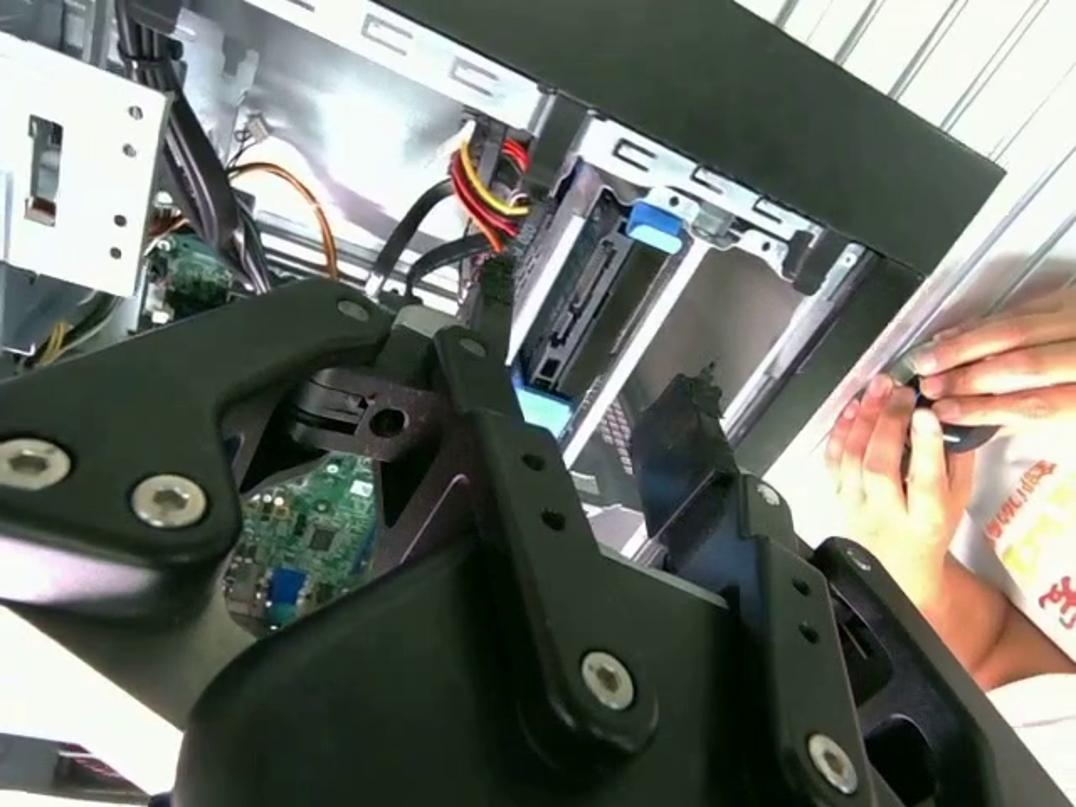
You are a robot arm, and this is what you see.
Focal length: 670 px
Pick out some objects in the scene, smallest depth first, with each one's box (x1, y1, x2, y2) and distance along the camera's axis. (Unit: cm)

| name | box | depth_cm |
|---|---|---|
| green circuit board | [158, 235, 232, 319] | 33.9 |
| green circuit board | [225, 454, 377, 630] | 45.3 |

